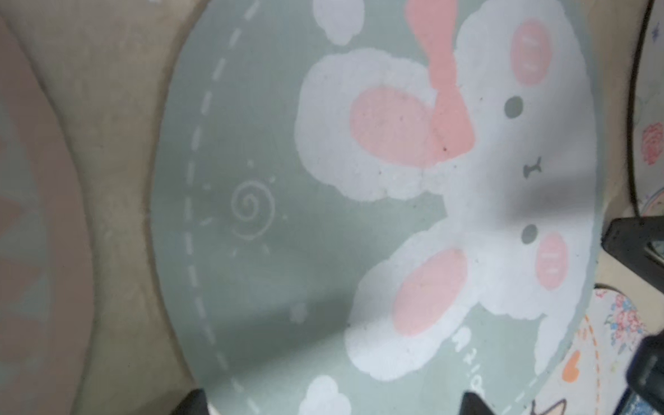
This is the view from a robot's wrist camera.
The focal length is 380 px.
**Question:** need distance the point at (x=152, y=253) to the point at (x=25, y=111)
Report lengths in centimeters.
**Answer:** 3.6 cm

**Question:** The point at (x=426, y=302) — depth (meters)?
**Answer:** 0.129 m

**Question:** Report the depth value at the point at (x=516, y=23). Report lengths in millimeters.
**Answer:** 126 mm

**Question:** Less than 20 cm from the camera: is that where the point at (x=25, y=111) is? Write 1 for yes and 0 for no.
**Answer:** 1

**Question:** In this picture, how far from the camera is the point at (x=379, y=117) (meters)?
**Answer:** 0.110 m

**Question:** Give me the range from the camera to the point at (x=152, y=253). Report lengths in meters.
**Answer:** 0.092 m

